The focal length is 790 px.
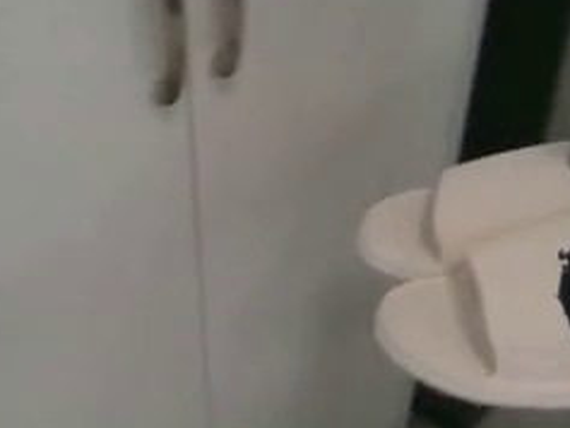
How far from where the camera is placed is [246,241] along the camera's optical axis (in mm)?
332

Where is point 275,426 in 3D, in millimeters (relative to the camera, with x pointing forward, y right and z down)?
(425, -6, 117)

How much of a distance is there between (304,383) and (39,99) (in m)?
0.251

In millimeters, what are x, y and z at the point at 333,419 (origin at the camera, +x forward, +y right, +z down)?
(481, 29, 128)

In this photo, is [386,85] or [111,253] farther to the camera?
[386,85]

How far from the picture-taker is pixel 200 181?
29.5 centimetres

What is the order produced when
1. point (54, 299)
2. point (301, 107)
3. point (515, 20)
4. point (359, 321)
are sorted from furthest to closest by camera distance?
point (515, 20) → point (359, 321) → point (301, 107) → point (54, 299)

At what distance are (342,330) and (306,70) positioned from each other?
17.0 cm

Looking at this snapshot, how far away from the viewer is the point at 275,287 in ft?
1.198

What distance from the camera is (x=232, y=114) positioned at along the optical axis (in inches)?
11.61

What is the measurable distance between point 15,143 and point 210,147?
0.084 meters

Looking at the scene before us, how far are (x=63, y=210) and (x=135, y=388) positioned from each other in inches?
3.80

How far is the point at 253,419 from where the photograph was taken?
0.401m

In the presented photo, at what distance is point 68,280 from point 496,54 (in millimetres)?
406

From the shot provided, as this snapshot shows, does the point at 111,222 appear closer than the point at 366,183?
Yes

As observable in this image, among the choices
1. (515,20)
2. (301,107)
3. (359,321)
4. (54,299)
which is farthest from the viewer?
(515,20)

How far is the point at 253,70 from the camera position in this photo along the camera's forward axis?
0.296m

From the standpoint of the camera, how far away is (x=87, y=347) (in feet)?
0.916

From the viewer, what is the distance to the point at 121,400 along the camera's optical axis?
12.06 inches

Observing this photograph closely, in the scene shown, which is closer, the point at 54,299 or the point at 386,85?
the point at 54,299

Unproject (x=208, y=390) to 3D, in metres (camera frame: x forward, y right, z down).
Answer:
(0.354, -0.036, 0.081)

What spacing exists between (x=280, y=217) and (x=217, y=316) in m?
0.051

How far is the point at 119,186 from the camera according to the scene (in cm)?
26.2
